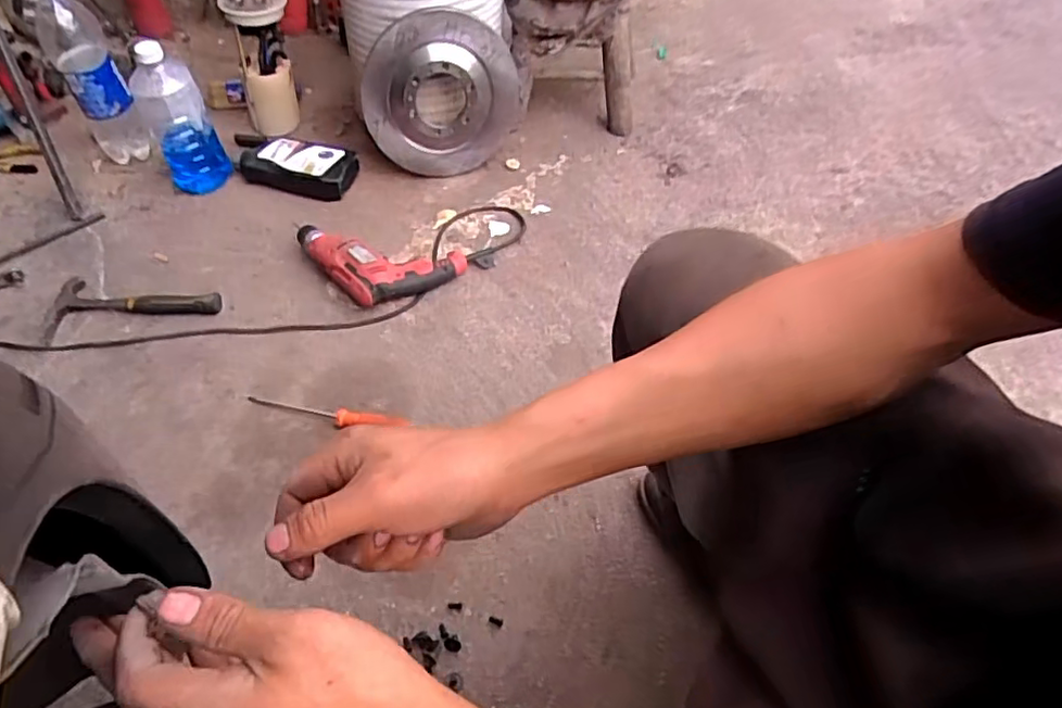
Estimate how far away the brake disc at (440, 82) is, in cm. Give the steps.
Edges: (437, 8), (437, 178)
Actual size ~ 30.8 cm
Size in pixels = 178 - 8 = 170 px
Focal length ~ 660 px
Distance = focal length * actual size / size in pixels = 660 * 30.8 / 170 = 119.6 cm
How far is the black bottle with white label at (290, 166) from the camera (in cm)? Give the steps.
Edges: (239, 154), (355, 179)
Actual size ~ 22.5 cm
Size in pixels = sqrt((355 - 239)**2 + (179 - 154)**2) = 119 px
Distance = focal length * actual size / size in pixels = 660 * 22.5 / 119 = 124.8 cm
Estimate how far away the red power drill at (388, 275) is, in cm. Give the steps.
Edges: (297, 239), (468, 267)
Actual size ~ 28.5 cm
Size in pixels = sqrt((468 - 297)**2 + (267 - 239)**2) = 173 px
Distance = focal length * actual size / size in pixels = 660 * 28.5 / 173 = 108.7 cm
